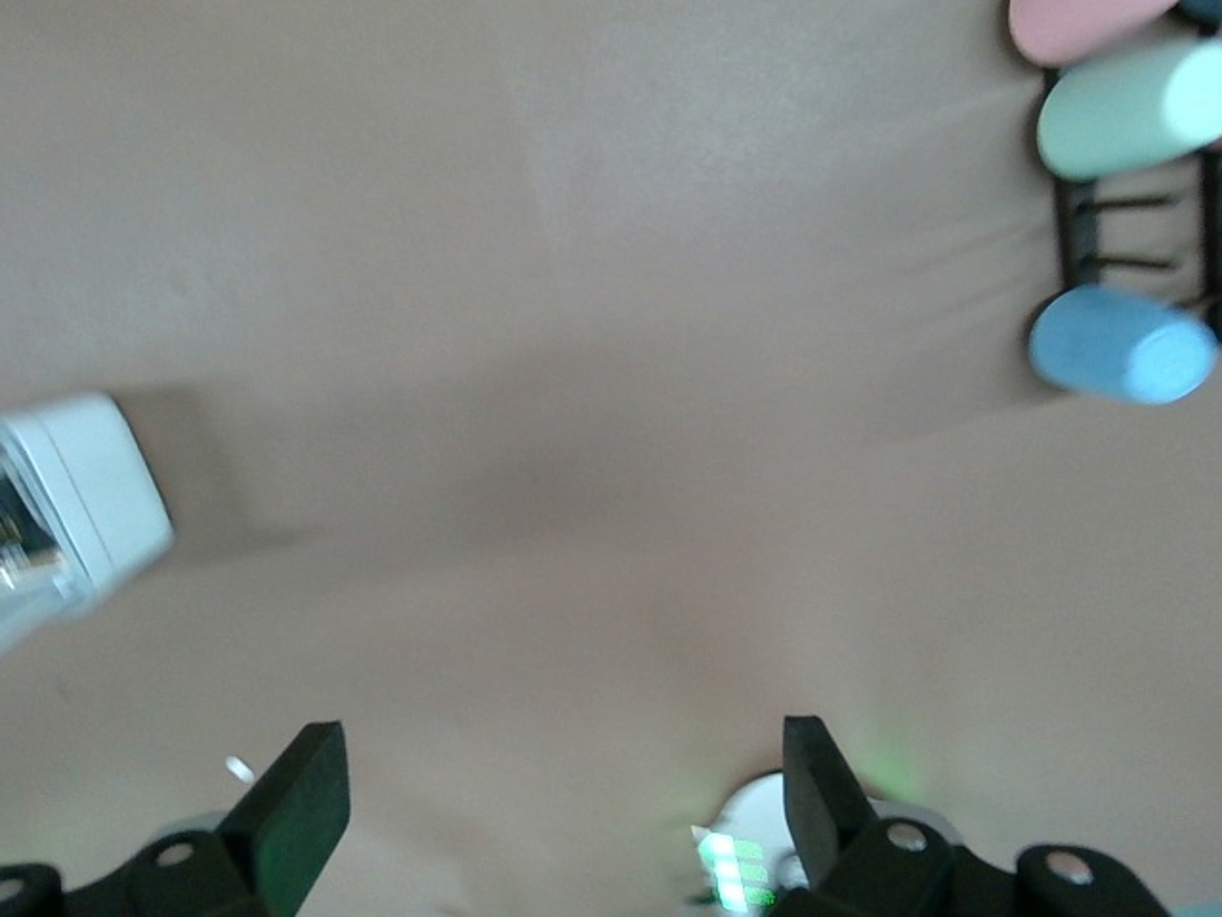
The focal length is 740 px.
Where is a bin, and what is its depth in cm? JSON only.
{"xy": [69, 499], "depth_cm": 54.5}
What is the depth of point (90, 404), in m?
0.602
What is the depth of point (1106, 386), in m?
0.507
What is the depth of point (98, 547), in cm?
56.5
